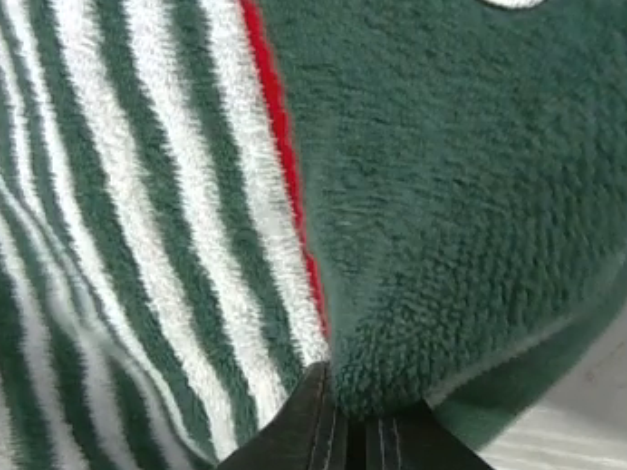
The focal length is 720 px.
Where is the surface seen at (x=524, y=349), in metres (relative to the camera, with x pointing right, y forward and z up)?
(0.037, 0.121, -0.020)

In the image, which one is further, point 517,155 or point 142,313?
point 142,313

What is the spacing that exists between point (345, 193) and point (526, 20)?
0.043 meters

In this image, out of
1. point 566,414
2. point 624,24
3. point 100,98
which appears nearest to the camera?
point 624,24

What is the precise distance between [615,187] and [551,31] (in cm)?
2.6

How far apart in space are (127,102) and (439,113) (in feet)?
0.245

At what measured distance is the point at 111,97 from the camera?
0.533 feet

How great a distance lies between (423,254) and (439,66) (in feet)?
0.102

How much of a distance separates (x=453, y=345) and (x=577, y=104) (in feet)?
0.140

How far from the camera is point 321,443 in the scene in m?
0.094

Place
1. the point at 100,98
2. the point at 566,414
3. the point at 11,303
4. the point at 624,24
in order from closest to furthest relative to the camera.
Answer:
the point at 624,24
the point at 566,414
the point at 100,98
the point at 11,303

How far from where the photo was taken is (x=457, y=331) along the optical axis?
0.117 m

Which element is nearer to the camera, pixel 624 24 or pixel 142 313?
pixel 624 24

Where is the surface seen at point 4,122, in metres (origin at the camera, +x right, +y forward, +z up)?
(-0.078, 0.188, 0.028)

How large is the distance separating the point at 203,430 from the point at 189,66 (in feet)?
0.297

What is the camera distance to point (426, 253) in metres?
0.119

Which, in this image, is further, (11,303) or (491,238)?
(11,303)

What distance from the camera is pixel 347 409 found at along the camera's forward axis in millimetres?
114

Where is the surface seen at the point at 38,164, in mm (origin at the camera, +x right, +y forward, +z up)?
(-68, 184, 17)

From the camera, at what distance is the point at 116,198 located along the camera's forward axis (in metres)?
0.171

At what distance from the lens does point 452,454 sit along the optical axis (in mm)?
89

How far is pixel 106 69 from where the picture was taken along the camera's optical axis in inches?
6.35

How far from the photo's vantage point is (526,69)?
0.364 feet
